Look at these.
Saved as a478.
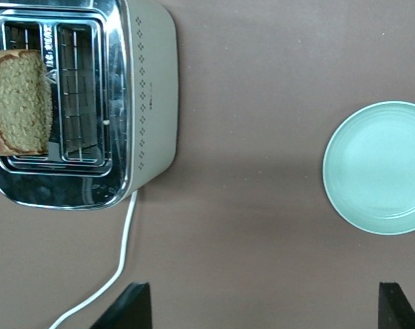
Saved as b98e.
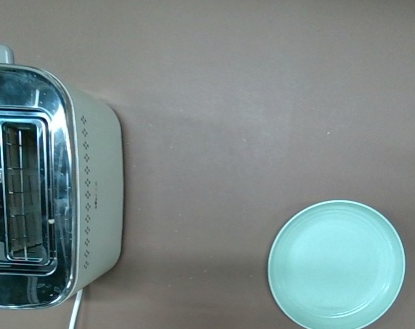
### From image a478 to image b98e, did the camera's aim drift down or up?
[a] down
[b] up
b

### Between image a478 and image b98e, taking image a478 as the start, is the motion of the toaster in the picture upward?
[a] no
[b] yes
a

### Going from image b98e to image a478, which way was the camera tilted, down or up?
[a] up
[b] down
b

